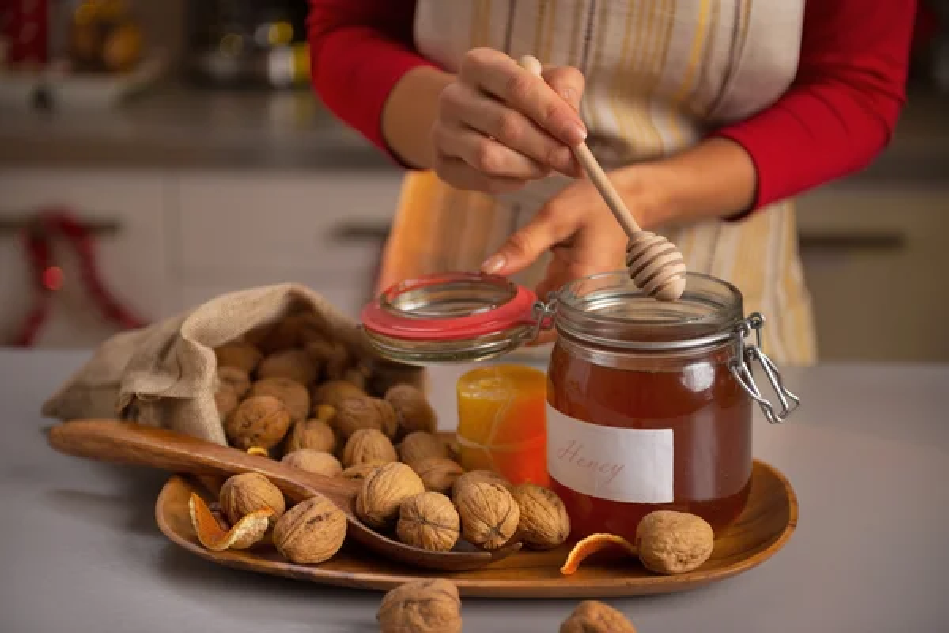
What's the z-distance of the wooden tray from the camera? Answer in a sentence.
The depth is 110.1 cm.
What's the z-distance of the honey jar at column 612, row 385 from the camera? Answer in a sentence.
The depth is 108.8 cm.
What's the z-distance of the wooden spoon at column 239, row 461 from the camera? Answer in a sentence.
The depth is 115.5 cm.
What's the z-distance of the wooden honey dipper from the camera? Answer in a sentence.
The depth is 109.1 cm.
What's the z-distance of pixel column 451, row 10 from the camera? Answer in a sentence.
The depth is 151.9 cm.
